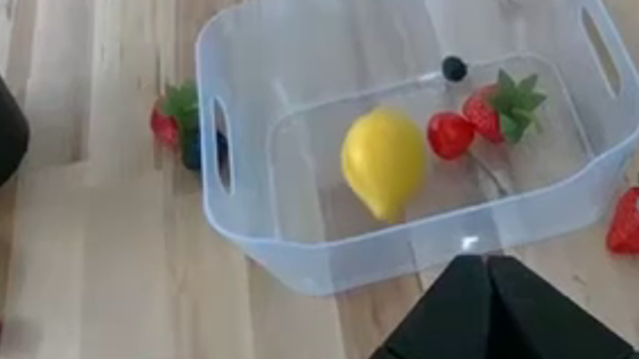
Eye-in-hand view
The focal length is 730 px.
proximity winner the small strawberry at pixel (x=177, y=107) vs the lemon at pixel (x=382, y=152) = lemon
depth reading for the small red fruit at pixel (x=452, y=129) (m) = 0.386
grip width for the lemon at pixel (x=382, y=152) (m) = 0.044
